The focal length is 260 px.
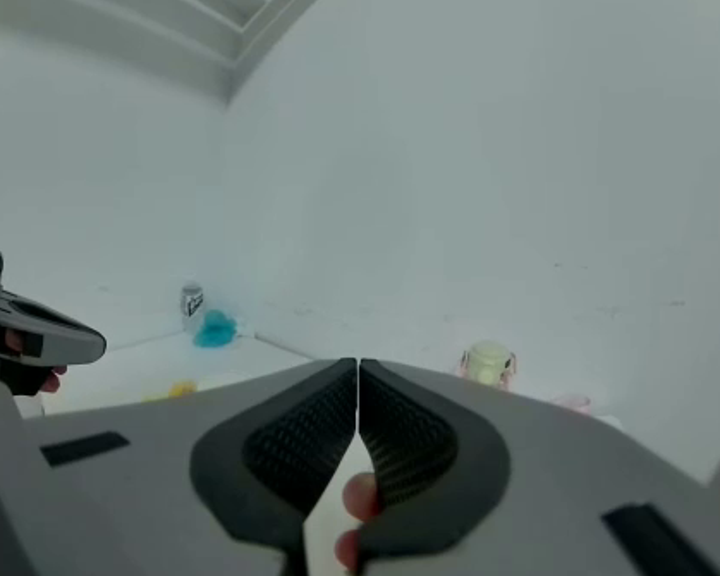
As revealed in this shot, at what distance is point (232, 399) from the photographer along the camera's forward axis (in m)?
0.074

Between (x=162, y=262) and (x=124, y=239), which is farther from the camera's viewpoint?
(x=162, y=262)

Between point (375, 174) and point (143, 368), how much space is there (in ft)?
2.506

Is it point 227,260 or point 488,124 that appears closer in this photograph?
point 488,124

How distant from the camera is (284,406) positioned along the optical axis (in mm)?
73

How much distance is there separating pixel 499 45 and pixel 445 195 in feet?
1.208

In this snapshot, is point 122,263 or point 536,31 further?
point 122,263

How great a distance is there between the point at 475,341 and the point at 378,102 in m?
0.593

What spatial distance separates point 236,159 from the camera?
2.504 feet

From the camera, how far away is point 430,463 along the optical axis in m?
0.070

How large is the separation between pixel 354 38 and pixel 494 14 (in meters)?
0.369

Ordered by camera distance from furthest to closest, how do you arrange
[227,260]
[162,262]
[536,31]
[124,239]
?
[227,260], [162,262], [124,239], [536,31]

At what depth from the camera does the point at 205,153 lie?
740mm

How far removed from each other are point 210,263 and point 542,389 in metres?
1.023

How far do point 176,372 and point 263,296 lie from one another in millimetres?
329

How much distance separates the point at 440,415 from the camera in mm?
70

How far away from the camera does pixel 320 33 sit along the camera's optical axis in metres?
0.542

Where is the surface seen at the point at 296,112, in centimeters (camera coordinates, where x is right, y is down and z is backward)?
(-18.8, -49.6, -62.7)

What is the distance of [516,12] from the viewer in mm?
324

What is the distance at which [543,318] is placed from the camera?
46.4 cm

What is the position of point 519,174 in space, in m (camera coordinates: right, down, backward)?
(0.316, -0.211, -0.427)

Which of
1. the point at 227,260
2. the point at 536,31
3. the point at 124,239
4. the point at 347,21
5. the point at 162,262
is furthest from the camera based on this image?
the point at 227,260

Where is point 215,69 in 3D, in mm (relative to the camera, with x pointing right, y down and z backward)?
(-543, -770, -667)
